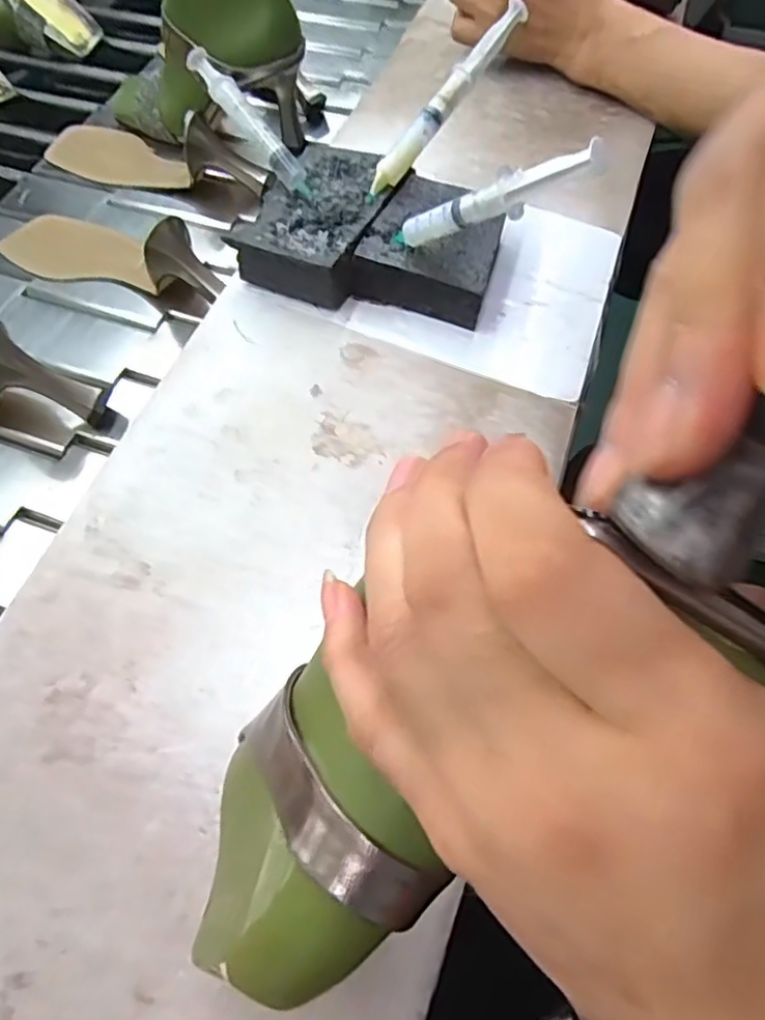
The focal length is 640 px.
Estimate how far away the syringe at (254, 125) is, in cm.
43.2
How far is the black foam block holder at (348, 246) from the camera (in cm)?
43.8
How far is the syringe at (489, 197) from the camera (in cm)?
35.6
